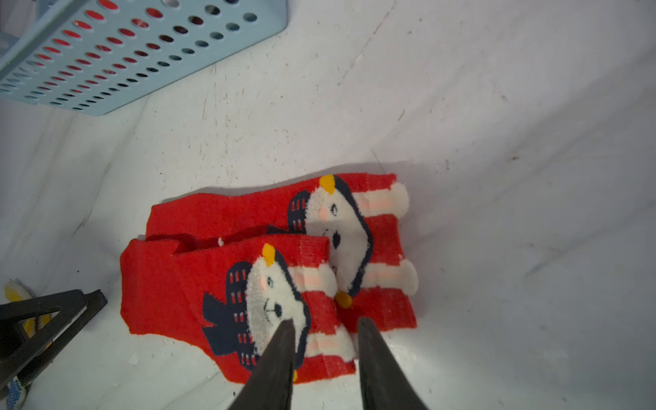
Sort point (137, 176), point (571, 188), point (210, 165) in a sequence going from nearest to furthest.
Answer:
point (571, 188)
point (210, 165)
point (137, 176)

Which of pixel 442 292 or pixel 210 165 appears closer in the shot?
pixel 442 292

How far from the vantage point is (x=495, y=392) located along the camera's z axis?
0.343ft

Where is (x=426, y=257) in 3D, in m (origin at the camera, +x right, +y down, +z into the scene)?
(0.053, 0.027, 0.119)

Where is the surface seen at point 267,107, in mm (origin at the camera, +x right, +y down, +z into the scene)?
(-41, -63, 167)

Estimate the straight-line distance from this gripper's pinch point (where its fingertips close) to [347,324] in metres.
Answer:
0.03

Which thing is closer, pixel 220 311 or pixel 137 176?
pixel 220 311

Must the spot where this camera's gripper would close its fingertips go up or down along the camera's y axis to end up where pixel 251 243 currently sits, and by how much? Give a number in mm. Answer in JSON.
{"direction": "up", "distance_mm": 26}

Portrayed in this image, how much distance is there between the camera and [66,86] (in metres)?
0.21

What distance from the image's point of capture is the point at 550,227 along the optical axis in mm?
99

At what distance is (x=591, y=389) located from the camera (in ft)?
0.30

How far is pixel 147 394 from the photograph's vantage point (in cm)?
21.6

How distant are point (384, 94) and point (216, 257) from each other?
141mm

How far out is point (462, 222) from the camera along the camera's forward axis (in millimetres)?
113

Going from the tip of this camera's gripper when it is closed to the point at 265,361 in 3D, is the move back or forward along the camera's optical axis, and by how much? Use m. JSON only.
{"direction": "back", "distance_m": 0.024}

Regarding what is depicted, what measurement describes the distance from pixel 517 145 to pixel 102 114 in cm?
38.7

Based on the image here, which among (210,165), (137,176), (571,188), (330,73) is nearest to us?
(571,188)

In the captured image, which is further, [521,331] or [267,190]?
[267,190]

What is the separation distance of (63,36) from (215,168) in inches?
4.57

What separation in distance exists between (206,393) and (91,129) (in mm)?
319

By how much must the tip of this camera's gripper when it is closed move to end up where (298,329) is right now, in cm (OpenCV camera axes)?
(-1.5, 1.7, 3.5)

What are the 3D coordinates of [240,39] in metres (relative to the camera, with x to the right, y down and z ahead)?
(-0.060, -0.109, 0.166)

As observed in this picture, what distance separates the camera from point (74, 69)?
0.602ft

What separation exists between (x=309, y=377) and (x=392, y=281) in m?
0.07

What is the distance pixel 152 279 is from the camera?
0.20 meters

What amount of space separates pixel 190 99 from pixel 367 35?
16.0 centimetres

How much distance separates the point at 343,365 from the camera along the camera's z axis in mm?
123
